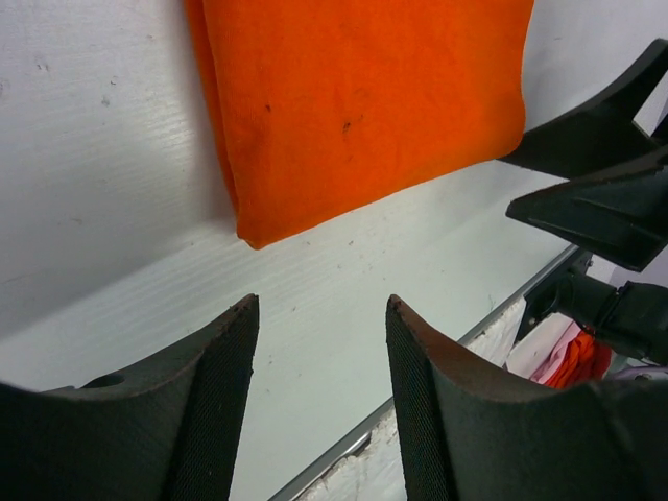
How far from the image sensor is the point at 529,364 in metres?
0.673

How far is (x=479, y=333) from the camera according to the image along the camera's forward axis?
1.468ft

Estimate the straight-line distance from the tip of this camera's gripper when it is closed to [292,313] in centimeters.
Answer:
8.7

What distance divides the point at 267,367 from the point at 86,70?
171 millimetres

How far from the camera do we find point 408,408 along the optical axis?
4.37 inches

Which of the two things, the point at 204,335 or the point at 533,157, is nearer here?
the point at 204,335

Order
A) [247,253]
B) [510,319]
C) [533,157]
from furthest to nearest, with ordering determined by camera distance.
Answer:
[510,319] > [533,157] > [247,253]

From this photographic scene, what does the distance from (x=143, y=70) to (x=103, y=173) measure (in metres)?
0.037

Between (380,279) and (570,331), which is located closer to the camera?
(380,279)

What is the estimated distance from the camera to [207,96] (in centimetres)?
14.7

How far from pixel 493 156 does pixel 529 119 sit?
0.287 ft

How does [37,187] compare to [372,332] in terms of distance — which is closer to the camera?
[37,187]

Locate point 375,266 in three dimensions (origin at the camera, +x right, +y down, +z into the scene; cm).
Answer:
(2.2, 0.8, 26.6)

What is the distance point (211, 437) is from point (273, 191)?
93 millimetres

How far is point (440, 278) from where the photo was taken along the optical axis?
0.336 meters

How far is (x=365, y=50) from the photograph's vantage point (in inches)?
6.62

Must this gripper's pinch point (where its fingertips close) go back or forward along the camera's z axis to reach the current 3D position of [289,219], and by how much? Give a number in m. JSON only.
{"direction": "forward", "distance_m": 0.022}

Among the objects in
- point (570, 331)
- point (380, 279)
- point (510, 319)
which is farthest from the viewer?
point (570, 331)

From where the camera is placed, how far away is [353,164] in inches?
7.26

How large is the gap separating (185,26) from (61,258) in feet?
0.294

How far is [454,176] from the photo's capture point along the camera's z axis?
11.24 inches

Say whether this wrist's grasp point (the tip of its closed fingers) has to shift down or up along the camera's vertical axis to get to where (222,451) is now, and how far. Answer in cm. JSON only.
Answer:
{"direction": "down", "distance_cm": 2.7}

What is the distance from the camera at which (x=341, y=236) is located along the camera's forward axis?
0.232 m

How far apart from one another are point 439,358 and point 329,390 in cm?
21.7

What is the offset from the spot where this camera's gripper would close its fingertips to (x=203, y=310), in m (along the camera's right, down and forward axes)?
(-0.056, 0.002, 0.041)

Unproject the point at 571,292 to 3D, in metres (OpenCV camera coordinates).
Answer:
(0.302, 0.051, 0.529)

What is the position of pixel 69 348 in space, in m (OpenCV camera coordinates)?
(-0.104, 0.036, 0.154)
